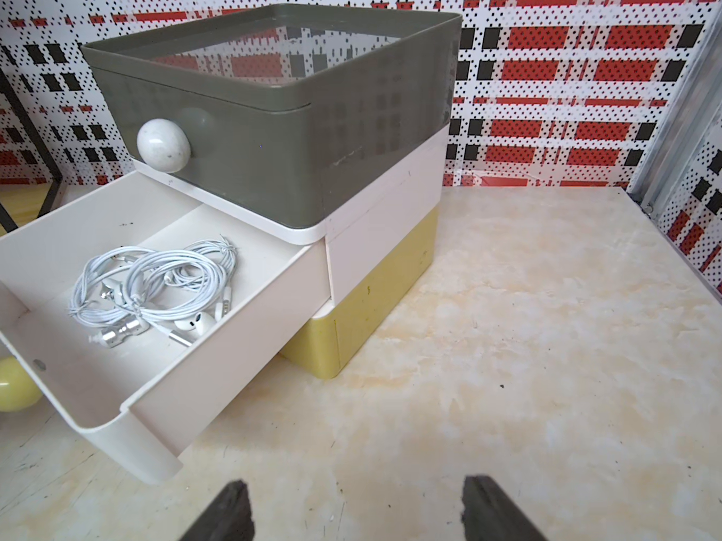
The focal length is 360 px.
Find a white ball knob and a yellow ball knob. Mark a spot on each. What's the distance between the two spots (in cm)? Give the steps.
White ball knob: at (164, 149), depth ~ 21.2 cm
Yellow ball knob: at (8, 391), depth ~ 19.4 cm
Difference in the image plane ~ 15.0 cm
Depth difference = 21.2 - 19.4 = 1.8 cm
Total distance = sqrt(difference in the image plane**2 + depth difference**2) = sqrt(15.0**2 + 1.8**2) = 15.1 cm
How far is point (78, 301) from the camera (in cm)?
26.9
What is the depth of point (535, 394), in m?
0.295
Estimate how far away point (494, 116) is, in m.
0.500
